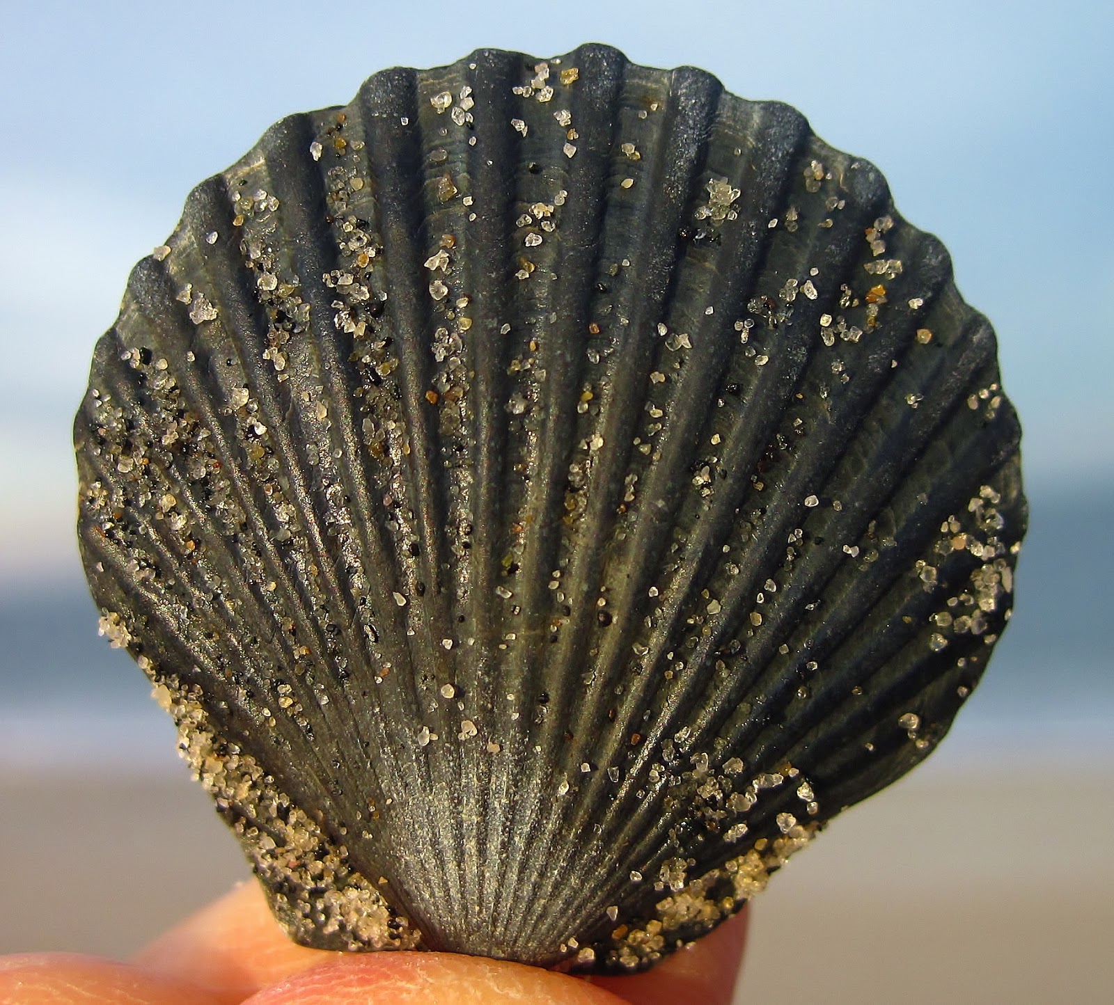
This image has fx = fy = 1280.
Estimate how far from the lens the dark gray scallop shell near [544, 500] is. Measure in meters. No need to be exact. Just the number. Answer: 0.06
At what distance from the camera does the surface at [607, 97] appear (meters)? No need to be exact. Just the number. Answer: 0.06
Camera distance of the surface at [292, 603] (meters)? No need to be exact. Just the number. Answer: 0.06
How far from the camera would you say the surface at [814, 582] is (meters)? No need to be exact. Just the number. Answer: 0.06
